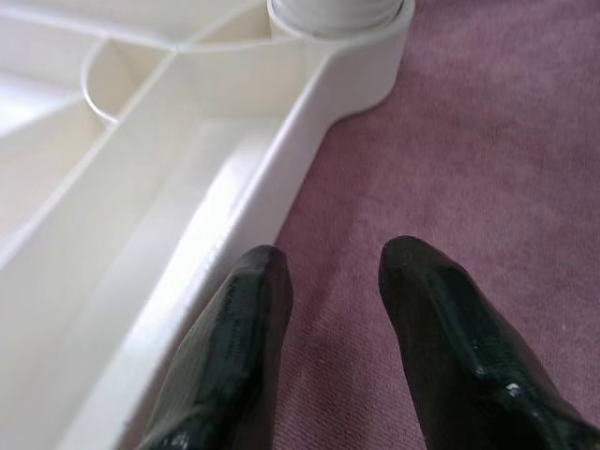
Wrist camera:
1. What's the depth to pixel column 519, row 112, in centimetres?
About 16 centimetres.
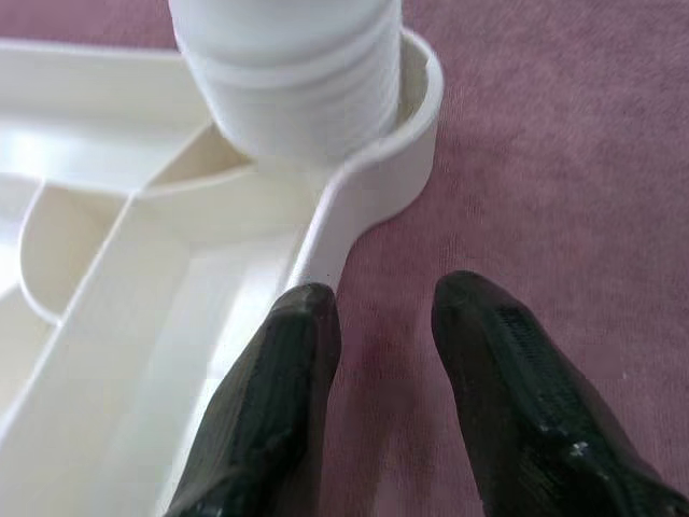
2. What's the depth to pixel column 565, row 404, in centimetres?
About 6 centimetres.
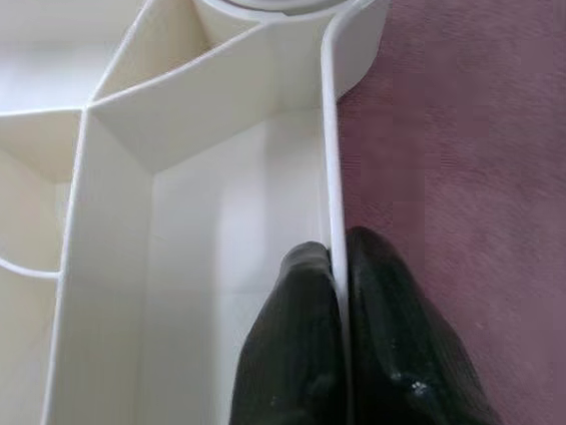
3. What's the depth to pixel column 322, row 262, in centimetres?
About 8 centimetres.
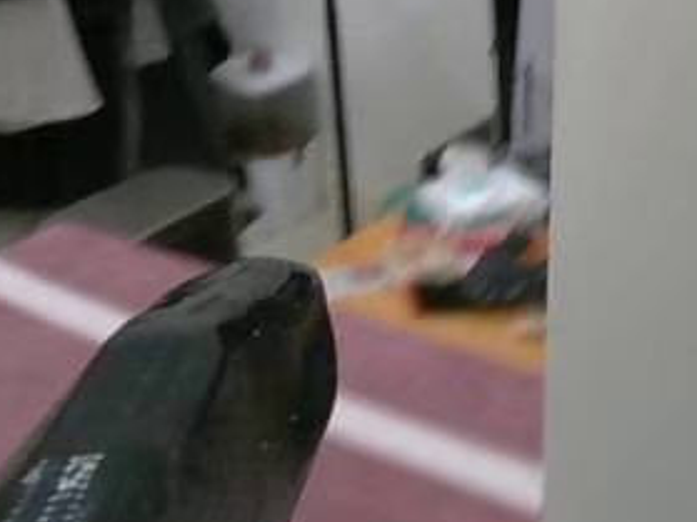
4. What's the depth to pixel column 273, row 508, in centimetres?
About 8 centimetres.
